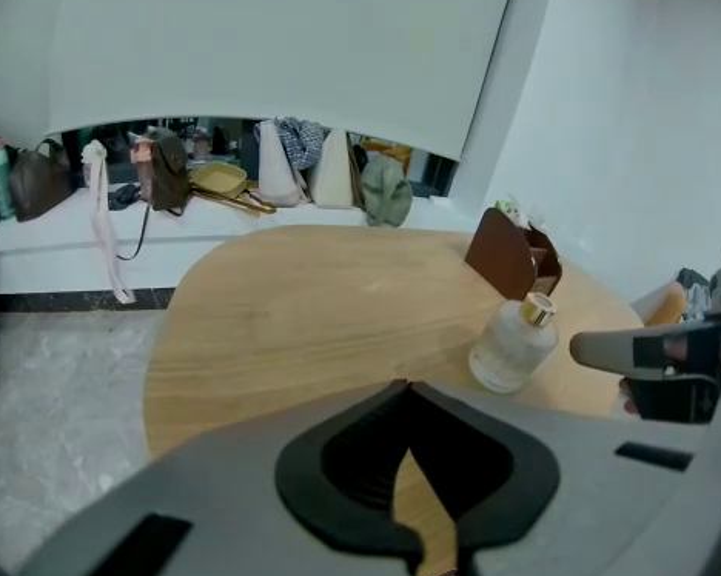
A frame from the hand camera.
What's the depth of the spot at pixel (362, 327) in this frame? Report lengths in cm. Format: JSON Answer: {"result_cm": 25.5}
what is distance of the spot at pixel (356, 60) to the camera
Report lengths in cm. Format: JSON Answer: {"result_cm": 60.0}
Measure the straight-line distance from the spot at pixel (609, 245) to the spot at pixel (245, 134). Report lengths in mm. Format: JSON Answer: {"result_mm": 2078}
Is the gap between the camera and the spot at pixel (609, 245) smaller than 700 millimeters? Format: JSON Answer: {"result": false}
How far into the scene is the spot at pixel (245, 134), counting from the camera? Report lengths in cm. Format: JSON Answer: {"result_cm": 70.9}
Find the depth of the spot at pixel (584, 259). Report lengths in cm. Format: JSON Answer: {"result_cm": 116.6}
